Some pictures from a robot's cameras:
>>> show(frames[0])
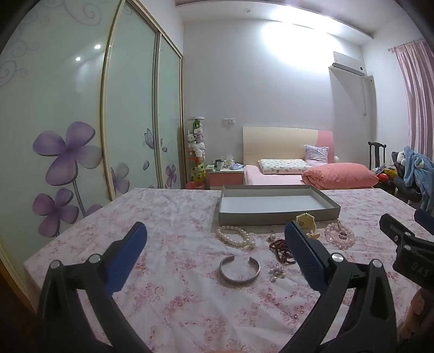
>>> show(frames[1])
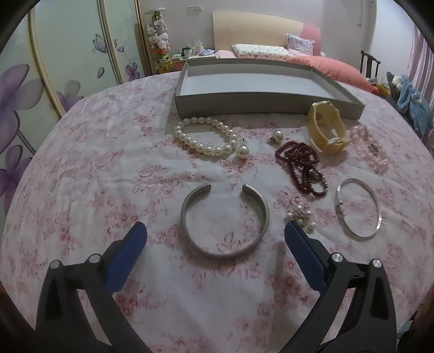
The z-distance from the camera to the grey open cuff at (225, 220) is 0.13 metres.
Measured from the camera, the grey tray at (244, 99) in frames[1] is 0.19 metres away.
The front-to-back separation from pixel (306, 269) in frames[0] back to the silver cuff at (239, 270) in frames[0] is 0.17 metres.
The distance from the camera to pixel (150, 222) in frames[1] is 0.13 metres.
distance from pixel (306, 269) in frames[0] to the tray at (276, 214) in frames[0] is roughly 0.30 metres
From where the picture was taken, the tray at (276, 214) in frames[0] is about 0.36 metres away.
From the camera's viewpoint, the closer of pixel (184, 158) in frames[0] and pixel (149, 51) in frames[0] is pixel (149, 51) in frames[0].
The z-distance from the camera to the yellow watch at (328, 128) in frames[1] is 0.19 metres.
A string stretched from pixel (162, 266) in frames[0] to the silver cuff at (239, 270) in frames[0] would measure 0.13 metres.
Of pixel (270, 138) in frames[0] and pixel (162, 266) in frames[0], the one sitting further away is pixel (270, 138) in frames[0].
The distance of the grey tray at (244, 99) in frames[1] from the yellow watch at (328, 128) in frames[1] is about 0.13 metres.
